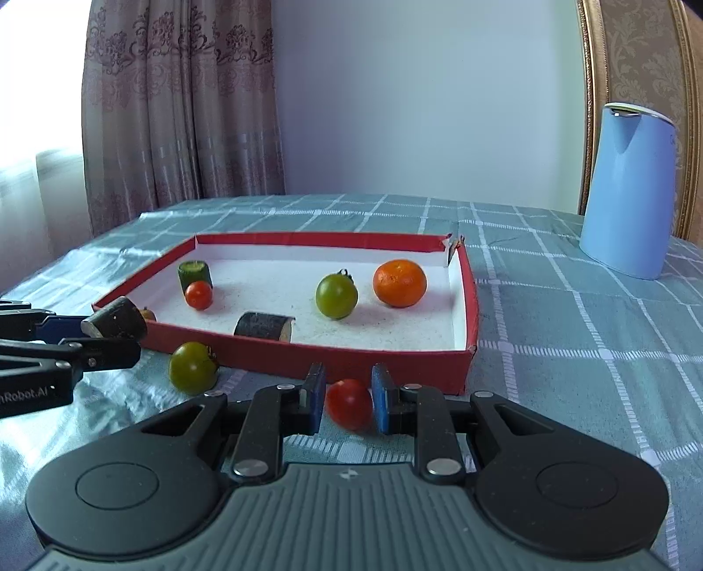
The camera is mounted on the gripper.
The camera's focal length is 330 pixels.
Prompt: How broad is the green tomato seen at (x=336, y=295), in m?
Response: Around 0.035 m, I'd say.

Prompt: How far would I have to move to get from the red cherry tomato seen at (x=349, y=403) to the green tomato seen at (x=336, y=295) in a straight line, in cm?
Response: Close to 11.8 cm.

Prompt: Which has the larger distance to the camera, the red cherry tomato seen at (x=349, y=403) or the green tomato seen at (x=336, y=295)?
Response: The green tomato is the more distant one.

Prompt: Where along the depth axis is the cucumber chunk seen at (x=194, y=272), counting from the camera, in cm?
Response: Close to 29.9 cm.

